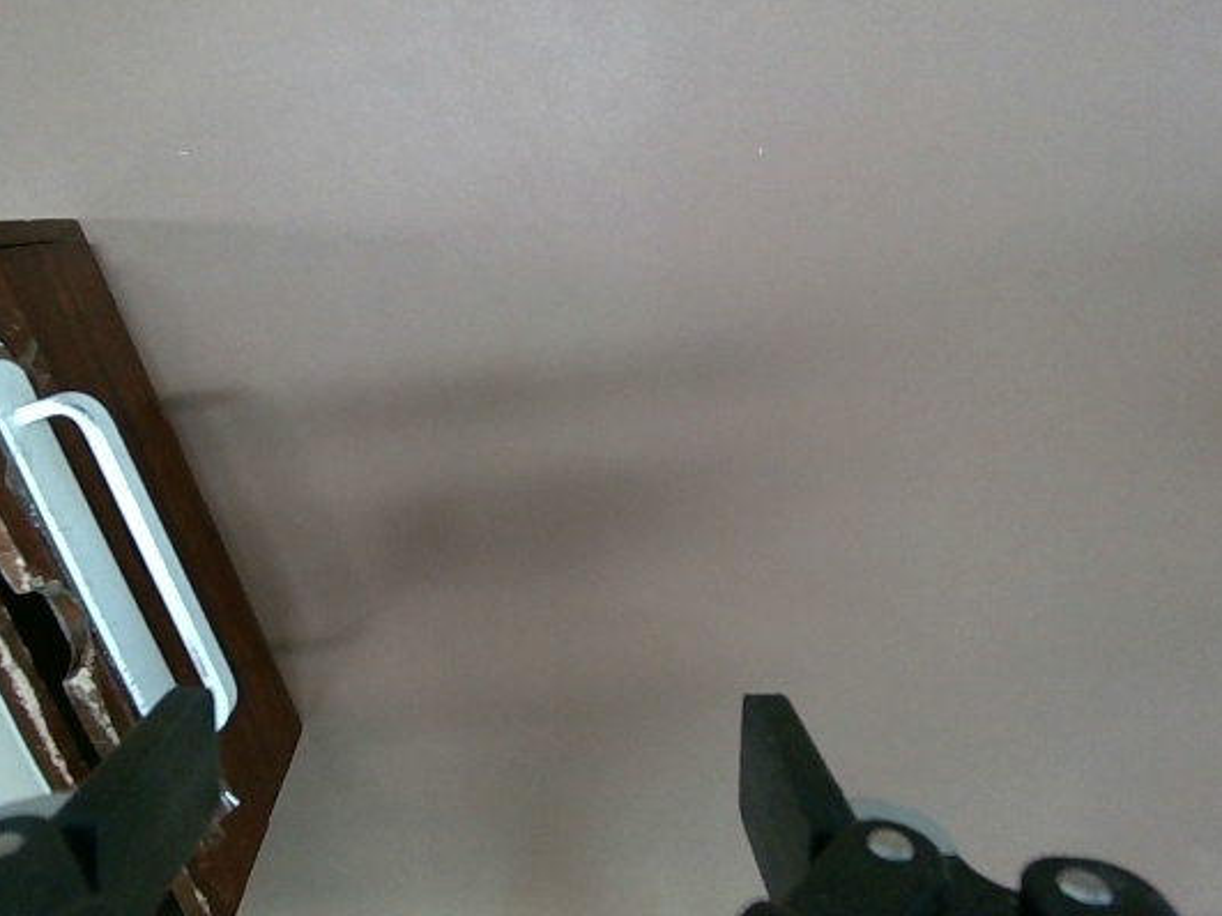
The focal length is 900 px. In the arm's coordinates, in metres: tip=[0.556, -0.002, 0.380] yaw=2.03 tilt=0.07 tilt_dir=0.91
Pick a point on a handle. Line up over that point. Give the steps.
Handle: pixel (159, 544)
Where the gripper would land: (493, 318)
Gap right in the picture: about -0.146 m
Gap up in the picture: about -0.070 m
Picture right, in the arm's axes = (cos(yaw), sin(yaw)) = (cos(2.03), sin(2.03)) = (-0.443, 0.896)
Picture up, in the arm's axes = (-sin(yaw), cos(yaw)) = (-0.896, -0.443)
Move = gap right * picture right + gap up * picture up = -0.146 * (-0.443, 0.896) + (-0.070) * (-0.896, -0.443) = (0.127, -0.100) m
Target = tip + move = (0.556, -0.002) + (0.127, -0.100) = (0.683, -0.102) m
Length of the move = sqrt(0.127^2 + (-0.100)^2) = 0.162 m
Lined up before the move (within 0.02 m)? 0.162 >= 0.02, so no
